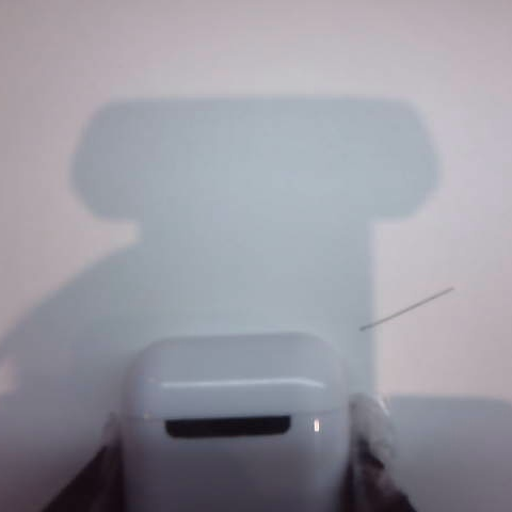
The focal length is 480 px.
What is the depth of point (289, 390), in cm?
8.5
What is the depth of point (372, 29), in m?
0.116
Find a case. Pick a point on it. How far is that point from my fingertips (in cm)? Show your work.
Where the fingertips would meet: pixel (241, 443), depth ≈ 9.6 cm
Case: pixel (233, 421), depth ≈ 8.4 cm
Forward = object depth - fingertip depth = 8.4 - 9.6 = -1.2 cm
Right of the fingertips ≈ 0.0 cm
Down from the fingertips ≈ -0.8 cm
Distance = sqrt(forward^2 + right^2 + down^2) = sqrt((-1.2)^2 + 0.0^2 + (-0.8)^2) = 1.4 cm
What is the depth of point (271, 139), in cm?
11.3
